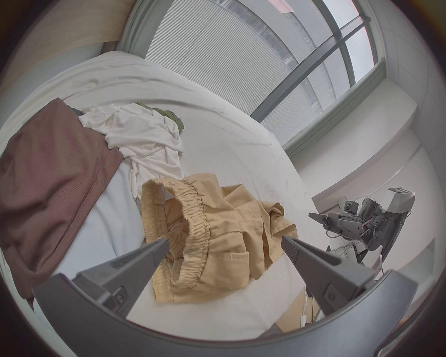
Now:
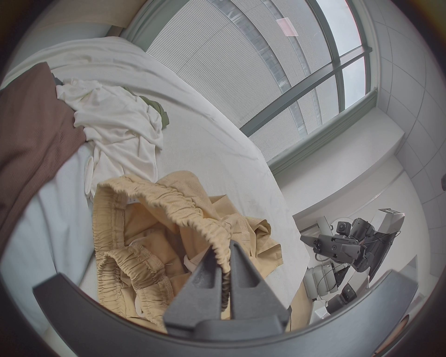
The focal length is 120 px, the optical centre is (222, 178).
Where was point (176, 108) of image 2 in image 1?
[186, 110]
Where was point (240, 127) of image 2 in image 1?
[251, 114]
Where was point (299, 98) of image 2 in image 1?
[308, 74]
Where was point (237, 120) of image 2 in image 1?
[247, 107]
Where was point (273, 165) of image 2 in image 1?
[291, 147]
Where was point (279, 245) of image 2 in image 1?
[293, 225]
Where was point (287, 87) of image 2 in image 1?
[293, 64]
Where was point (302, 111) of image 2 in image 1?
[314, 87]
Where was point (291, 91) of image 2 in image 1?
[299, 68]
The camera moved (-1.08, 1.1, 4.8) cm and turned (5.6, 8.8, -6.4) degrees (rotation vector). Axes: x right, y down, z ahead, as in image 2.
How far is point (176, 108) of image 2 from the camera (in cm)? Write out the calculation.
Match in image 1: (186, 110)
Lens distortion: too large to triangulate
Estimated depth ≈ 41.0 cm
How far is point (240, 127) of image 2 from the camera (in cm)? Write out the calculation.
Match in image 1: (251, 114)
Lens distortion: too large to triangulate
Estimated depth ≈ 146.1 cm
